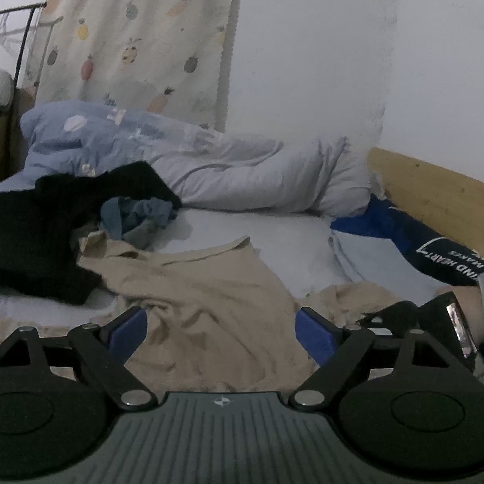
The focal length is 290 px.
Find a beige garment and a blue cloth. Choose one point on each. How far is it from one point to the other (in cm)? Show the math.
Beige garment: pixel (221, 315), depth ≈ 44.6 cm
Blue cloth: pixel (128, 220), depth ≈ 62.5 cm
Gap across the image ≈ 26.4 cm
Depth gap = 62.5 − 44.6 = 17.9 cm
Distance = √(gap across the image² + depth gap²) = √(26.4² + 17.9²) = 31.9 cm
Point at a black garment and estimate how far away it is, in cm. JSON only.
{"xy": [13, 239], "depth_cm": 40.3}
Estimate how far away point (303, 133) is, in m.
1.49
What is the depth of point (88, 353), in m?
0.08
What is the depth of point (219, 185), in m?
0.93
